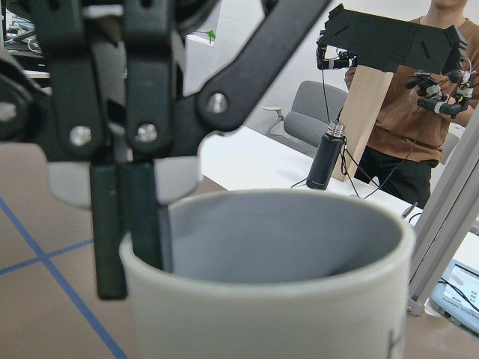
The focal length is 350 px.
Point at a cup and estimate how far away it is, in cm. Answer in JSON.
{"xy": [285, 314], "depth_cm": 8.2}
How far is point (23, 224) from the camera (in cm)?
54.9
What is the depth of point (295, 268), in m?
0.166
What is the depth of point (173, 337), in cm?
9.5
